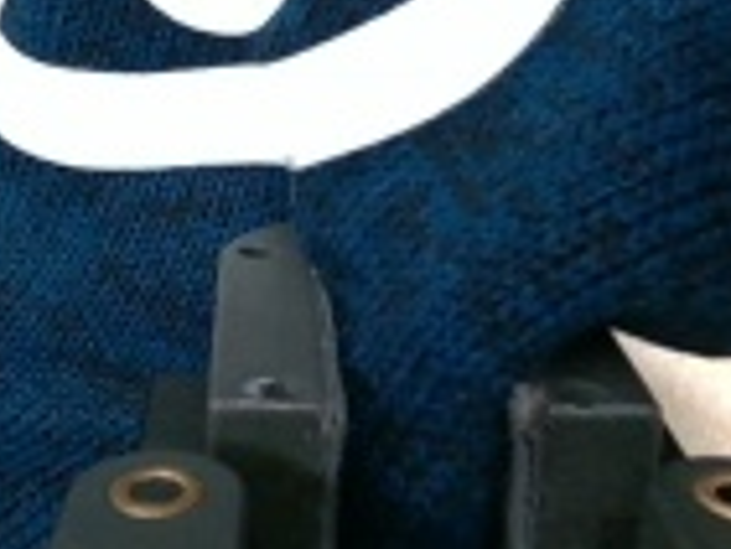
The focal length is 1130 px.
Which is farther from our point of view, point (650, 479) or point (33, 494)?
point (33, 494)

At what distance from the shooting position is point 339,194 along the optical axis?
9.0 centimetres

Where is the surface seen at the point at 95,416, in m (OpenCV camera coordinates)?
(-0.024, 0.012, 0.097)

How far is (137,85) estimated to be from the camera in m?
0.104

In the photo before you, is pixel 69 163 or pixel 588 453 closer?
pixel 588 453

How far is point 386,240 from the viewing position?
0.086 meters

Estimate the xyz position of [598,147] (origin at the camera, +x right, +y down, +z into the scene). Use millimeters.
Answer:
(16, -9, 78)

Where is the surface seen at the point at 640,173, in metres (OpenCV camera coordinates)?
(0.018, -0.007, 0.078)

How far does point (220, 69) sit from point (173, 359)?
26 millimetres

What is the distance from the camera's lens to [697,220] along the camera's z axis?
0.079 meters

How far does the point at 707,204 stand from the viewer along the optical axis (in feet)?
0.257

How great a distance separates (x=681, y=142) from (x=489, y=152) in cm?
1.3

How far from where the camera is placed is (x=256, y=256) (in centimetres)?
9.1

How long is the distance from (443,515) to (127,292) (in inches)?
1.40

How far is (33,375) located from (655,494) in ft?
0.184

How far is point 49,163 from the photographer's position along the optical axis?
0.109 m

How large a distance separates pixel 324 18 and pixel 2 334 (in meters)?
0.042

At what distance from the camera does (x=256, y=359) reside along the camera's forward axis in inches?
3.01

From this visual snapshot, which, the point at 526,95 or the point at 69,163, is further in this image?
the point at 69,163

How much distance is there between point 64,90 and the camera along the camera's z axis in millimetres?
110

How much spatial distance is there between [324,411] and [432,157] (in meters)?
0.023
